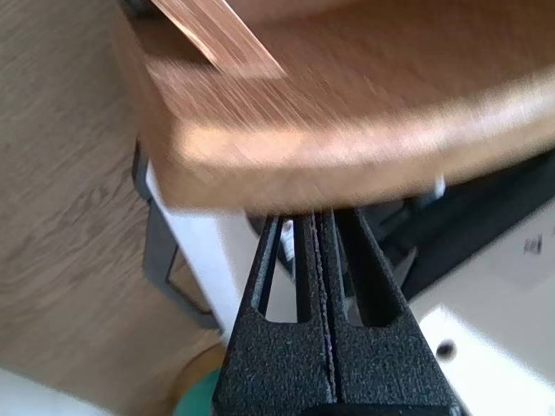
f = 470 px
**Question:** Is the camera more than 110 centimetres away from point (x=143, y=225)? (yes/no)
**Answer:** no

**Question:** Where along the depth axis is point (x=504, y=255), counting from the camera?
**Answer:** 25.4 centimetres

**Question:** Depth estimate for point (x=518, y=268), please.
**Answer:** 23.9 centimetres

